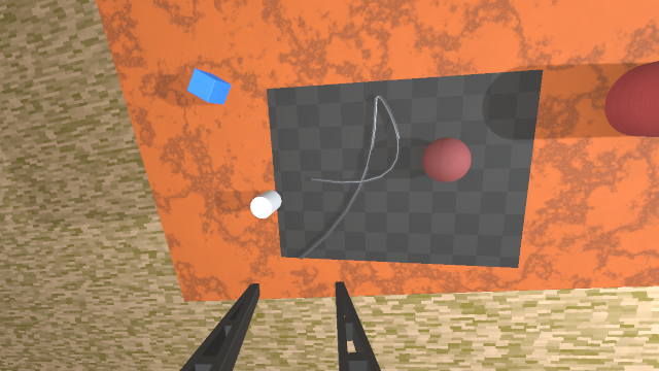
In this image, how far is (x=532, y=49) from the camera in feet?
1.037

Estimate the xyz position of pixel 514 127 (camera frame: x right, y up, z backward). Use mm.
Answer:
(237, 75, -337)

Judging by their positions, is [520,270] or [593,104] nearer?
[593,104]

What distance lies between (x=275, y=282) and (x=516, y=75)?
1.508ft

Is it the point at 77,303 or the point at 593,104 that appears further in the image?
the point at 77,303

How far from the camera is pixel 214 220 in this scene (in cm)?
44.2

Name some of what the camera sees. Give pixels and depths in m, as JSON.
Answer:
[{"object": "ball", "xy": [446, 160], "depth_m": 0.307}, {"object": "block", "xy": [208, 87], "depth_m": 0.350}, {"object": "cylinder", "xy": [266, 204], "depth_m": 0.376}]

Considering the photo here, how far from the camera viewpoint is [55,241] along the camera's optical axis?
1.454 meters

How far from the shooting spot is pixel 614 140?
32.2 centimetres

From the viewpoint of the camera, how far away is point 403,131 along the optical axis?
1.184ft

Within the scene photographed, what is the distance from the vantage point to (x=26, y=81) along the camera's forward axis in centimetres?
125.8

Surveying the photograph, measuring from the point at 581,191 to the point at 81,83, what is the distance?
177.1 centimetres

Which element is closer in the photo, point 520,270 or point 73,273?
point 520,270

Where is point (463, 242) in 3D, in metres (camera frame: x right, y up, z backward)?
(0.195, -0.083, -0.380)

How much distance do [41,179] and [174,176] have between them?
61.42 inches

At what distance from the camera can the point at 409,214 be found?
385mm

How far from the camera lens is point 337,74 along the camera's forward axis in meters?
0.359

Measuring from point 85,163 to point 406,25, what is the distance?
1.630 m
